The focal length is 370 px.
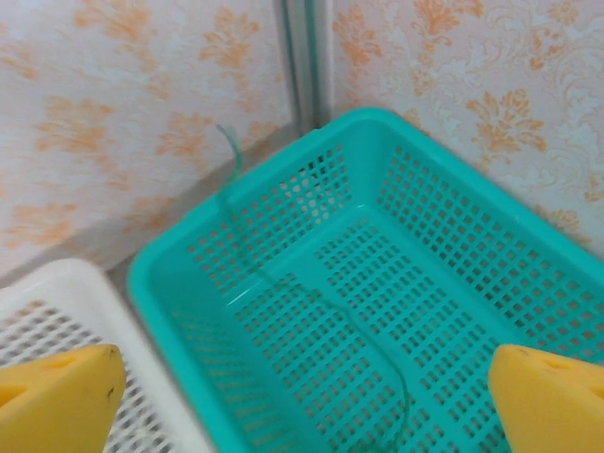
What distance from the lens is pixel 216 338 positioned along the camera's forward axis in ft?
0.999

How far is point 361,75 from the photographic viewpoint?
13.25 inches

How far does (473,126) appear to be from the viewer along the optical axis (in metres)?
0.274

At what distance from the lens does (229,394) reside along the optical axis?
0.808ft

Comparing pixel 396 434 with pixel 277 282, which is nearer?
pixel 396 434

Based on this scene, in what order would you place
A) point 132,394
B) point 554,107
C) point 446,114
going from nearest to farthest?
point 554,107 < point 446,114 < point 132,394

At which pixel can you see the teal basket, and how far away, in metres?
(178, 311), 0.278 metres

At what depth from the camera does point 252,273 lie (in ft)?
1.189

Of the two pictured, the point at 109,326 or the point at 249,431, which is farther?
the point at 109,326

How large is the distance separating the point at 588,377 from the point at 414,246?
305 millimetres

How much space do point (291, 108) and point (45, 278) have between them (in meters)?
0.285

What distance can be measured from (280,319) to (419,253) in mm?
152

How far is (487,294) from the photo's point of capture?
0.330 m

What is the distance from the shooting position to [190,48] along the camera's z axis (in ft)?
0.976

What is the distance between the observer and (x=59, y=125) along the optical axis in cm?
26.9

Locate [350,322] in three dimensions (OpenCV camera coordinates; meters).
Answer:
(0.042, 0.092, 0.342)

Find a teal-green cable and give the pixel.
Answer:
(386,355)

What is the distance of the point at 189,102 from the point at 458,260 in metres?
0.283

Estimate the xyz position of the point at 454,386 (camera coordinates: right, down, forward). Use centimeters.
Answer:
(12.6, 13.8, 31.1)
